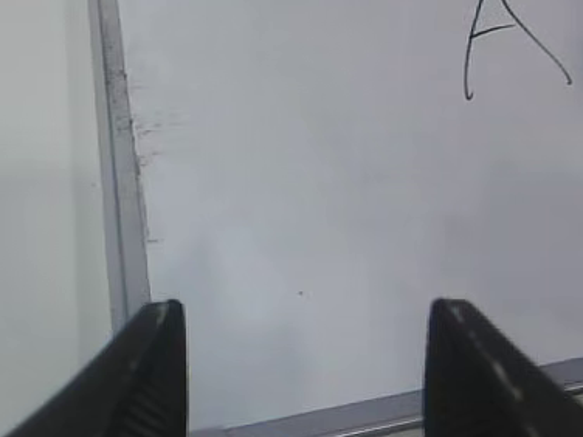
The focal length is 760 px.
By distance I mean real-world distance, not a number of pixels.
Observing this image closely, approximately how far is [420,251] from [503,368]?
0.27 metres

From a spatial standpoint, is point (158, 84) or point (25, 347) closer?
point (25, 347)

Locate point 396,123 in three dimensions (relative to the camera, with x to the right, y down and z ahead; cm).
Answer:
(5.6, -5.1, 40.3)

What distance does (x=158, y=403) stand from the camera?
4.01 inches

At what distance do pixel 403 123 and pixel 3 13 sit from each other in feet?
0.80

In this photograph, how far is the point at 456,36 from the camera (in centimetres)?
44.0

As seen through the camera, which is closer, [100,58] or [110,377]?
[110,377]

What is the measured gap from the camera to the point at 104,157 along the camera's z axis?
0.39 meters

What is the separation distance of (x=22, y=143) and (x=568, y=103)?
0.29 metres

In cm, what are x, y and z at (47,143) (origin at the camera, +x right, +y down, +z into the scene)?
(-12.6, -3.9, 39.4)

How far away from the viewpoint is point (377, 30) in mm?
442

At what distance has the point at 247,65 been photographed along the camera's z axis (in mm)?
423

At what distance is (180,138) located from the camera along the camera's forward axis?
0.39m

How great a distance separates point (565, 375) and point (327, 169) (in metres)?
0.14

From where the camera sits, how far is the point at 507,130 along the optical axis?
1.319ft

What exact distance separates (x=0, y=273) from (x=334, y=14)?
235mm

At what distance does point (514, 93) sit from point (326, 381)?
0.645 ft

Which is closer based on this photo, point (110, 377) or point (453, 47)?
point (110, 377)

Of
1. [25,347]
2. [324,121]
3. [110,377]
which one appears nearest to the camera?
[110,377]

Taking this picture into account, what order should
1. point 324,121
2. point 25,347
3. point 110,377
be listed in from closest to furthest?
1. point 110,377
2. point 25,347
3. point 324,121

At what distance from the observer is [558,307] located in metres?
0.35

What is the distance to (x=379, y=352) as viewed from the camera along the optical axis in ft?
1.09

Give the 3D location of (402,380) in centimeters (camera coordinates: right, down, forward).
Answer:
(4.6, 6.7, 32.6)
